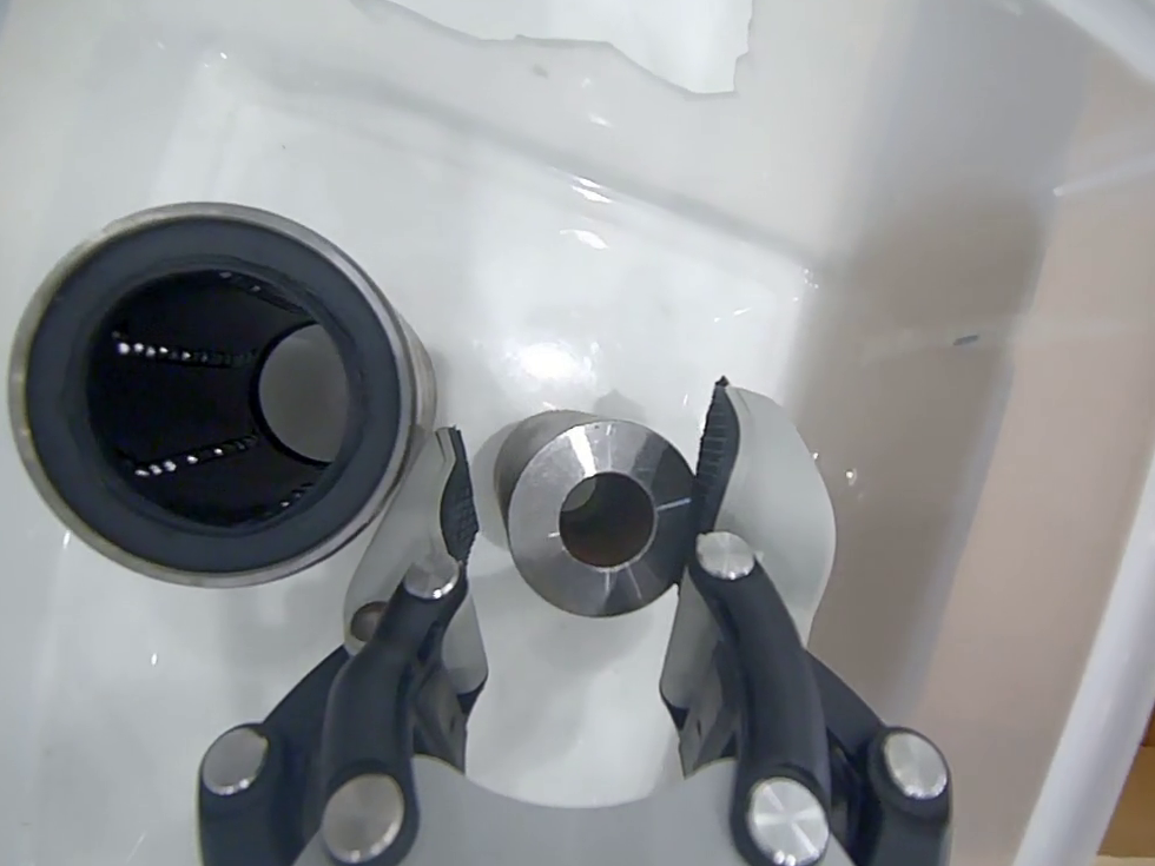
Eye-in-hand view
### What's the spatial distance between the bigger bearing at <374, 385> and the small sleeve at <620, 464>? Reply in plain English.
Looks like 1.8 in.

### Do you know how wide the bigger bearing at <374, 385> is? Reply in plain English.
I'd put it at 2.0 in.

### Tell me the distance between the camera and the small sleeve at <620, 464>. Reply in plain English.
About 4.1 in.

